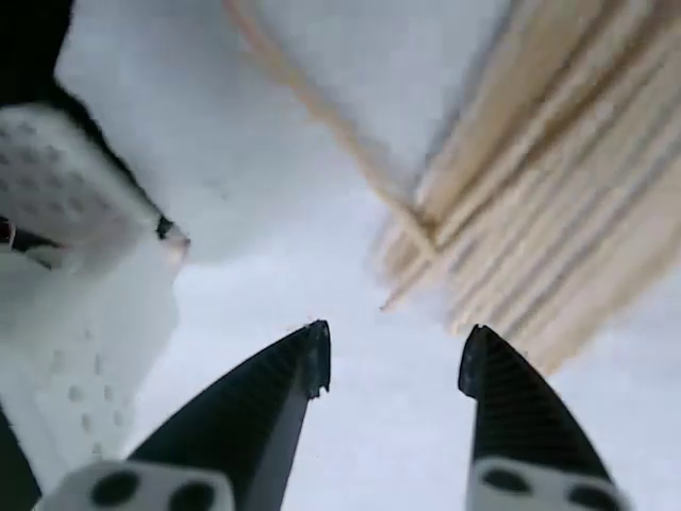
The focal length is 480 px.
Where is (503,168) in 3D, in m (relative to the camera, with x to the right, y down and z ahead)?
(0.069, -0.032, 0.198)

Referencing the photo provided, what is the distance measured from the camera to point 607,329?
23.9cm

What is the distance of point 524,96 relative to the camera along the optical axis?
18.5 centimetres

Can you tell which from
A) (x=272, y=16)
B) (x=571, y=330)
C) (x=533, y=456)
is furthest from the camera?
(x=571, y=330)

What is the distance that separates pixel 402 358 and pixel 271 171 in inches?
4.40

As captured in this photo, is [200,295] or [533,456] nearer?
[533,456]

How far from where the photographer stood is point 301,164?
18.9 centimetres

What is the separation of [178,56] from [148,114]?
0.078 feet

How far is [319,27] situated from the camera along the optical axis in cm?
16.8

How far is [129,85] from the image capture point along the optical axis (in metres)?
0.172

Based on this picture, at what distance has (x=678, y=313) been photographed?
0.785ft

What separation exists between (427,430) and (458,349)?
54 millimetres

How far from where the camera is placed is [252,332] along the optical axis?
9.11 inches

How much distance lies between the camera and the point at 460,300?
224 mm

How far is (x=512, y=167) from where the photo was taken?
199 mm

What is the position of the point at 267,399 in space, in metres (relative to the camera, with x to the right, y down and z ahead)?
(-0.014, 0.031, 0.099)

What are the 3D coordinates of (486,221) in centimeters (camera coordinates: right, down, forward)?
(6.6, -1.1, 20.9)

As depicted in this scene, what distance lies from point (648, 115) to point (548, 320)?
0.099 meters

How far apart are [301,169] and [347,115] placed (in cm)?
2.7

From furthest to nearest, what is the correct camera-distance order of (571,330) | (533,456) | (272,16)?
(571,330) → (272,16) → (533,456)

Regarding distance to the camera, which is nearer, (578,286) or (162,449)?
(162,449)

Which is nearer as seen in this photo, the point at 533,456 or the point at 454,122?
the point at 533,456

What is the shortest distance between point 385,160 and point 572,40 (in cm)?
7.9
